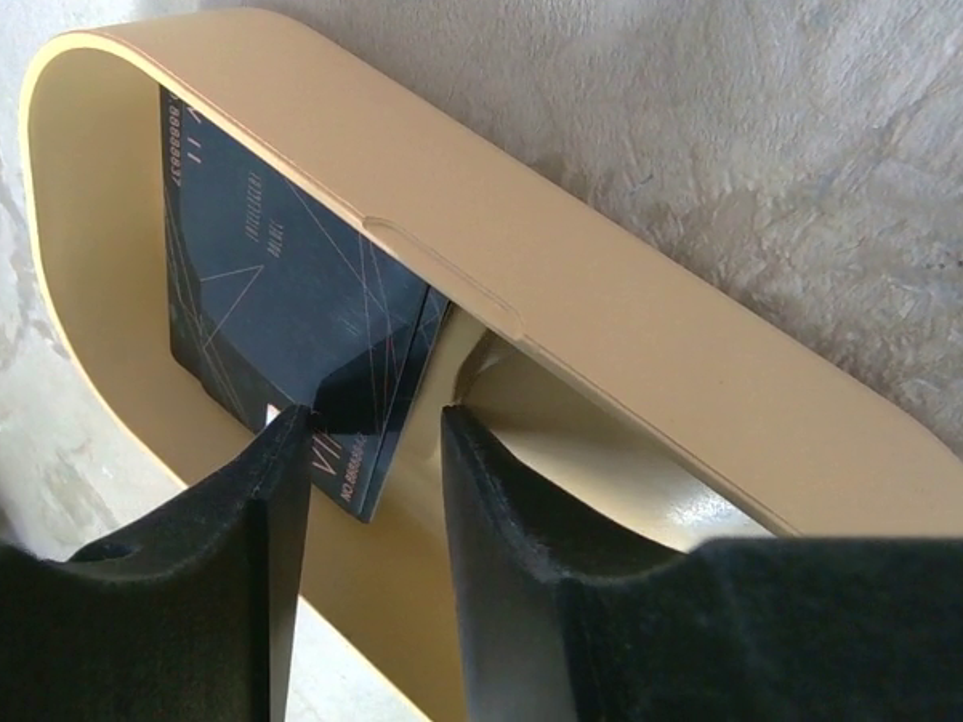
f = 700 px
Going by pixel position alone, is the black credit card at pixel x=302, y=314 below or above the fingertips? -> Above
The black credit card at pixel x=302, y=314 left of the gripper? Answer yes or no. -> Yes
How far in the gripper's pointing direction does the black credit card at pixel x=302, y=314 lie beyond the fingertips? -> 10 millimeters
